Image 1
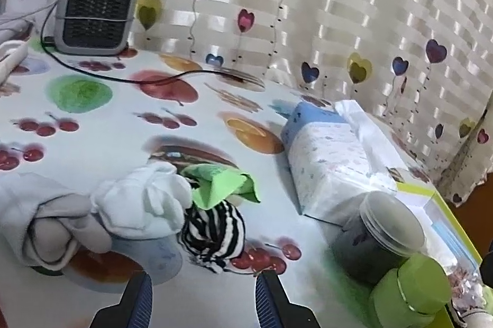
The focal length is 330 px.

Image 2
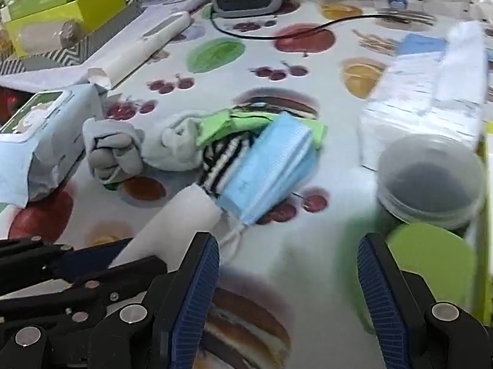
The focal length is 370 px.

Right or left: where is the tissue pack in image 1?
right
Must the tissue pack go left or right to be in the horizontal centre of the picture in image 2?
right
